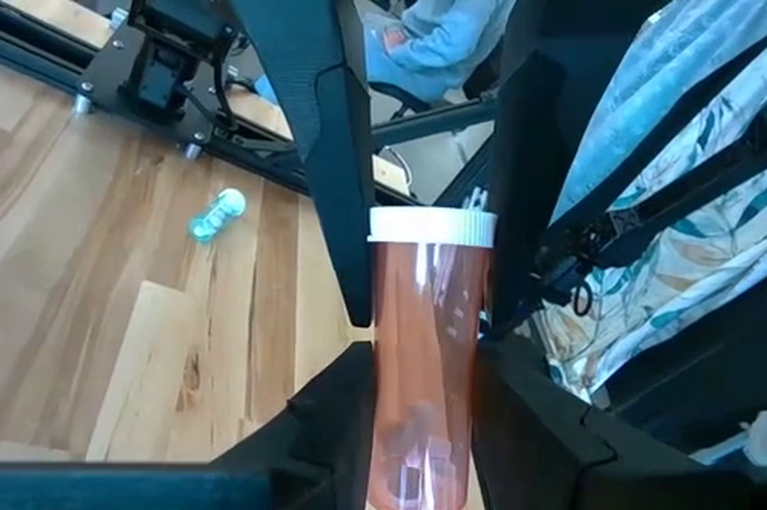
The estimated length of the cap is 2.4 centimeters.
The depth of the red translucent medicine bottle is 9.6 centimeters.
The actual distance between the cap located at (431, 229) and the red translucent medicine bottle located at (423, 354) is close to 2.4 centimeters.
